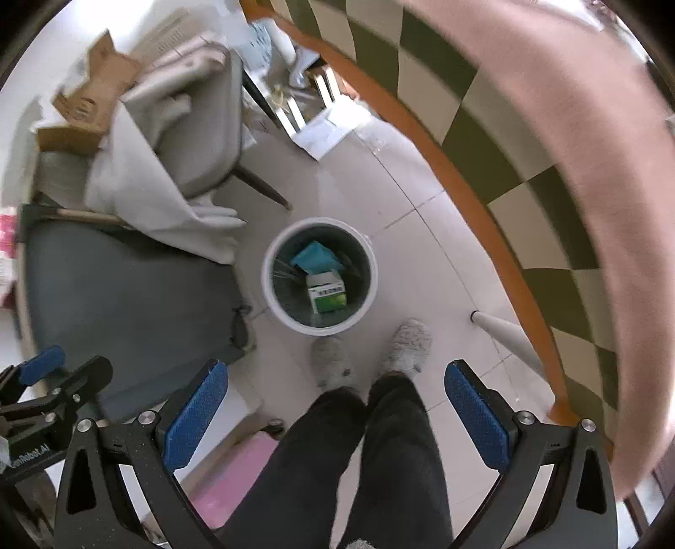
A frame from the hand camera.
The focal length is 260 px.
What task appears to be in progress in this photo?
It appears that rubbish is being discarded into a bin using a gripper.
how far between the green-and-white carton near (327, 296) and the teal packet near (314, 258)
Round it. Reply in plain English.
I'd say 10cm.
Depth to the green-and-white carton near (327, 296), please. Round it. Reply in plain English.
Somewhere near 63cm.
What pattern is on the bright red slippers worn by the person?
The slippers are grey, not bright red.
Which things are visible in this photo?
The photo shows a round bin containing small items, chairs, an open cardboard box, draped cloth, a table with a checkered covering, a tiled floor, a person's legs and slippers, and gripper jaws with blue pads.
